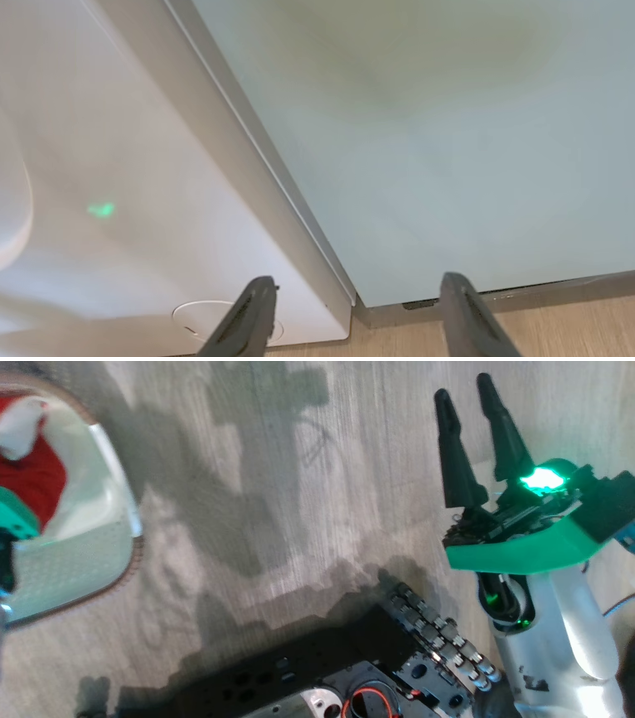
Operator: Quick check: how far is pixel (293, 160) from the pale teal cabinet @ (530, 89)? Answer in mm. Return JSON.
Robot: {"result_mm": 133}
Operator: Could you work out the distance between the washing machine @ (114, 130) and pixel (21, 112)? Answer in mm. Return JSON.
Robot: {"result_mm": 50}
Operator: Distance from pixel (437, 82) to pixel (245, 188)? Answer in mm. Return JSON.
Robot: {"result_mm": 137}
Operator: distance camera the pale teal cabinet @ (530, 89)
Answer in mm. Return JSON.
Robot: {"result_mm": 198}
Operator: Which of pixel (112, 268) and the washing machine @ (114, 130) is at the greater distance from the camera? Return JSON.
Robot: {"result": "pixel (112, 268)"}
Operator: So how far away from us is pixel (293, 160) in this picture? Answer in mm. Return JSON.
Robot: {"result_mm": 244}
